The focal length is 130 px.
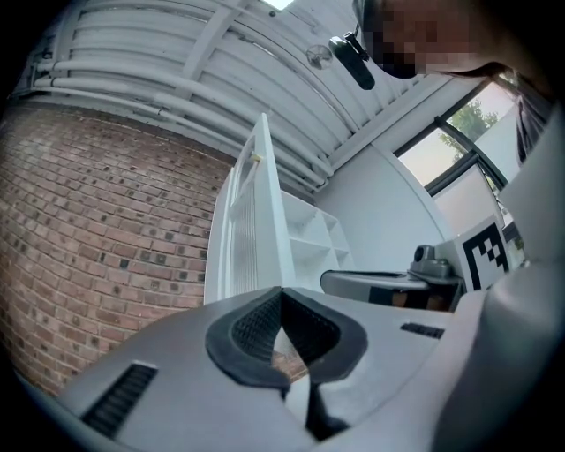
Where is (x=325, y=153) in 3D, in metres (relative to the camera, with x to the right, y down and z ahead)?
(0.608, -1.024, 1.710)

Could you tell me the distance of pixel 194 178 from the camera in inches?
31.20

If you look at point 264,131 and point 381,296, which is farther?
point 264,131

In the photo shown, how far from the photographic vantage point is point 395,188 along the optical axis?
1.099m

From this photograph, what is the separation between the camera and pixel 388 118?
1.081m

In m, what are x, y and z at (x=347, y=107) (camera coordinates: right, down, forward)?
(0.755, -1.375, 1.156)

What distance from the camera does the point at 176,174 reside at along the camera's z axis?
2.316ft

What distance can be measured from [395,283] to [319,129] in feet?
6.081

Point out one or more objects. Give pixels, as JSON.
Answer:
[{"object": "door", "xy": [259, 222]}]

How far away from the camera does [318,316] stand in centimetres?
6.8

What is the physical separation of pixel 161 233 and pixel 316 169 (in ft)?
5.648

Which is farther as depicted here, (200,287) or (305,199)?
(305,199)

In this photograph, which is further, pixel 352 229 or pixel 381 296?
pixel 352 229

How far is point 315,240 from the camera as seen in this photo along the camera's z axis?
97.7 centimetres

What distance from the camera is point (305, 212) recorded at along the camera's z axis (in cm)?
102.2

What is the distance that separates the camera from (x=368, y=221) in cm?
127.7

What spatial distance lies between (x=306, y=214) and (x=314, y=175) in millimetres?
714

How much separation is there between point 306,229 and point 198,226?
779 mm
